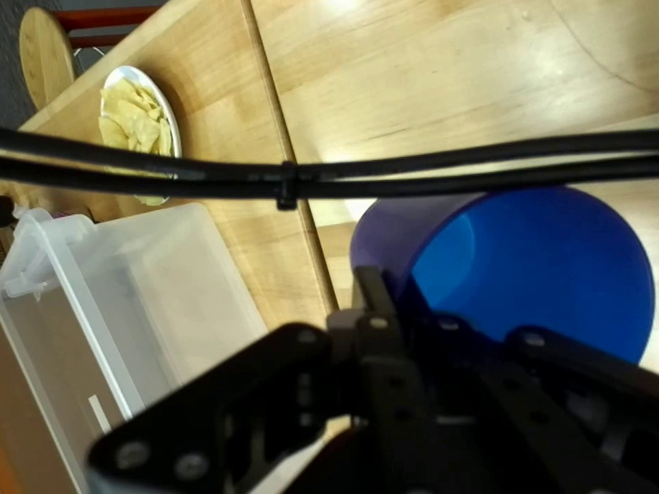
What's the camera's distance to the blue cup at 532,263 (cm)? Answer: 21 cm
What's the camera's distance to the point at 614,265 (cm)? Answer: 18 cm
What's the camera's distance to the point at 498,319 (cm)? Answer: 21 cm
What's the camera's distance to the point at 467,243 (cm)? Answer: 23 cm
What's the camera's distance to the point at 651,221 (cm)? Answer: 25 cm
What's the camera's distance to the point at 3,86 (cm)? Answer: 335 cm
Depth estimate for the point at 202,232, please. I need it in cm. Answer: 48 cm
